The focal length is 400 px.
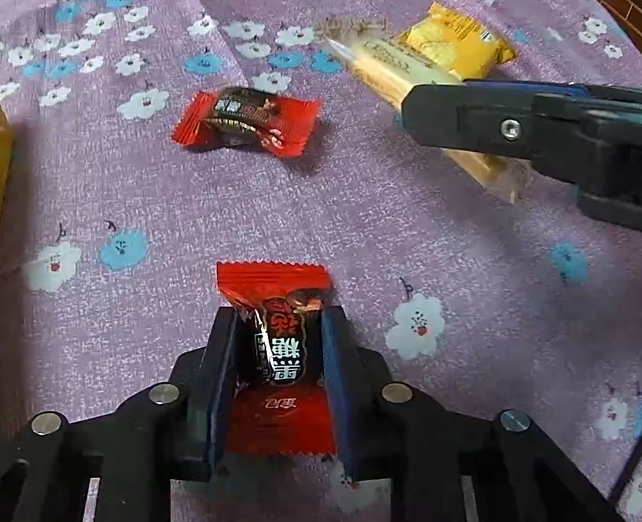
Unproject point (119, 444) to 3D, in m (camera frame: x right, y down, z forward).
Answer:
(-0.036, 0.035, 0.061)

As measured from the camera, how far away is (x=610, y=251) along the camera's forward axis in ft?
0.530

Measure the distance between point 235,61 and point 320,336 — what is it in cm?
15.8

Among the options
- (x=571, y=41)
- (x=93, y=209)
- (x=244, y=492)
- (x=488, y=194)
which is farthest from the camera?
(x=571, y=41)

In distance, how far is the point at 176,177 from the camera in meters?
0.156

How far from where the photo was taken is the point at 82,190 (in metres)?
0.147

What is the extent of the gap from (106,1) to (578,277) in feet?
1.131

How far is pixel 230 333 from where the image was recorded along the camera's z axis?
10.3cm

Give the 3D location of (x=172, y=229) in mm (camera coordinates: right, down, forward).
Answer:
(-57, -12, 144)

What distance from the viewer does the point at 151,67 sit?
0.188m

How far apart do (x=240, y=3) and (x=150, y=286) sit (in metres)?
0.209

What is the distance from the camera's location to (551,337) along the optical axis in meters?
0.138

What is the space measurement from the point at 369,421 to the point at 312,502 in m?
0.052

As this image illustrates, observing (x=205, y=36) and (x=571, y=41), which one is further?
(x=571, y=41)

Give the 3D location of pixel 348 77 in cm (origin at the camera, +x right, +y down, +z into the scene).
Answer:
(1.7, -9.9, 19.7)

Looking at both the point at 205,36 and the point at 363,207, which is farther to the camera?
the point at 205,36

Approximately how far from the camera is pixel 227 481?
10.5 cm

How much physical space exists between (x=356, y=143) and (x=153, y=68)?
0.123 m

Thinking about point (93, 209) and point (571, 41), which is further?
point (571, 41)

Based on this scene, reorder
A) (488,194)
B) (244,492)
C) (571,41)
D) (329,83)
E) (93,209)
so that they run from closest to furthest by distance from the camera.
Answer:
(244,492) < (93,209) < (488,194) < (329,83) < (571,41)

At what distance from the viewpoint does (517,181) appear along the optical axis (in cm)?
11.8

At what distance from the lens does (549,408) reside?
0.407 feet

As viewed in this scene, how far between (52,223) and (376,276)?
134mm
